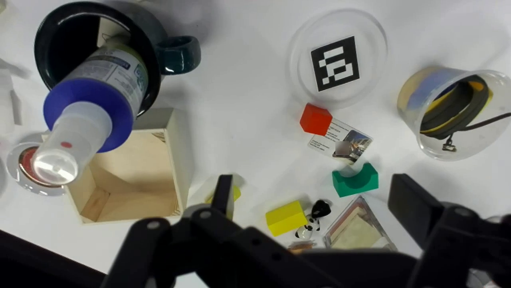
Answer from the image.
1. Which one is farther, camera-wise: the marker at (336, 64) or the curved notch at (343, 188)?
The curved notch is deeper.
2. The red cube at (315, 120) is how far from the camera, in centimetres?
Depth: 37.3 cm.
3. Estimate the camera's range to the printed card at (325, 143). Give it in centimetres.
42.6 cm from the camera.
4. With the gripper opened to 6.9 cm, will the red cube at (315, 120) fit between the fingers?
yep
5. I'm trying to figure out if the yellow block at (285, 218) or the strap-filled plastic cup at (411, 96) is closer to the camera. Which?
Going with the strap-filled plastic cup.
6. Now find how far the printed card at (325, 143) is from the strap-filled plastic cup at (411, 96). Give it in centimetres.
Just about 12.5 cm.
